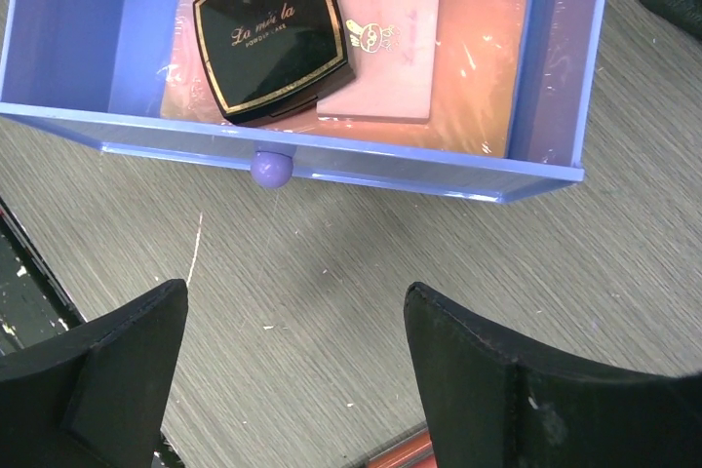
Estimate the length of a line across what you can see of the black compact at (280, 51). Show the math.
Actual span ~ 6.5 cm
Opposite edges: (205, 67), (344, 38)
Span in the image = sqrt((344 - 205)**2 + (67 - 38)**2) = 142 px
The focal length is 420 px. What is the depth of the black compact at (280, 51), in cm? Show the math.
Depth = focal length * actual span / span in the image = 420 * 6.5 / 142 = 19.2 cm
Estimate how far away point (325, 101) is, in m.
0.197
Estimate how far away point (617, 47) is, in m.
0.275
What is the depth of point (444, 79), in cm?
19.7
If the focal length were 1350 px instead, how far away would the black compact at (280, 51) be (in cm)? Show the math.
Depth = focal length * actual span / span in the image = 1350 * 6.5 / 142 = 61.8 cm
